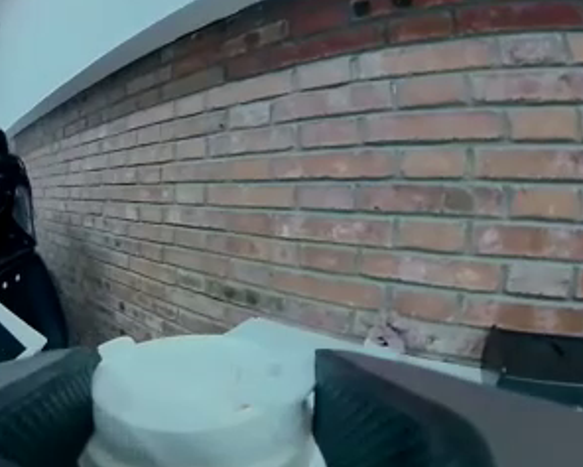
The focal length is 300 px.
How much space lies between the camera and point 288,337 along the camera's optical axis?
0.588 meters

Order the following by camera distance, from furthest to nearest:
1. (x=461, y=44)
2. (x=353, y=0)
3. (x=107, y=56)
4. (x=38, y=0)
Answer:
(x=38, y=0) > (x=107, y=56) > (x=353, y=0) > (x=461, y=44)

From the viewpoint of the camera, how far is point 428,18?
1.391 feet

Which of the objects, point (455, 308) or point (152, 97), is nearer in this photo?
point (455, 308)

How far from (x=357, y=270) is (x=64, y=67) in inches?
42.41

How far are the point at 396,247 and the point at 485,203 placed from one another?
156 millimetres

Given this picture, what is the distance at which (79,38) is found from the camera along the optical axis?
645 mm

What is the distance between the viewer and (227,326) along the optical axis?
711 millimetres

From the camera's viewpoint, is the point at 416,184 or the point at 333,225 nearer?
the point at 416,184

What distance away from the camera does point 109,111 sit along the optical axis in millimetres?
828

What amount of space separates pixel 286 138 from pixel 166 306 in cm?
58.8

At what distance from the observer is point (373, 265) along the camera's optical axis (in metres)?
0.541

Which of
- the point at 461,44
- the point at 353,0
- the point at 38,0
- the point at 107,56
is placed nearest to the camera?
the point at 461,44

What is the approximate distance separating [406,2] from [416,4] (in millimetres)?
18

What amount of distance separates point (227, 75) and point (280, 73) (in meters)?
0.139

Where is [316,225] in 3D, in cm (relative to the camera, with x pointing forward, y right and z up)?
(57.7, 4.7, 1.4)

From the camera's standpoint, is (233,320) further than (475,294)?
Yes

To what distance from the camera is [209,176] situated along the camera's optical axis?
2.209ft

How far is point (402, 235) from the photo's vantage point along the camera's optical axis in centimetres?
51.2

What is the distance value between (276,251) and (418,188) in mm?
294

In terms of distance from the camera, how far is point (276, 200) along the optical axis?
0.605m

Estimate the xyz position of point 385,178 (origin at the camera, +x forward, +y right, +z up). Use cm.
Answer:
(51.0, 16.1, 9.0)

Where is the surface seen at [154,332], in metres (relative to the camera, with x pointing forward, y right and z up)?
(0.856, -0.414, -0.323)
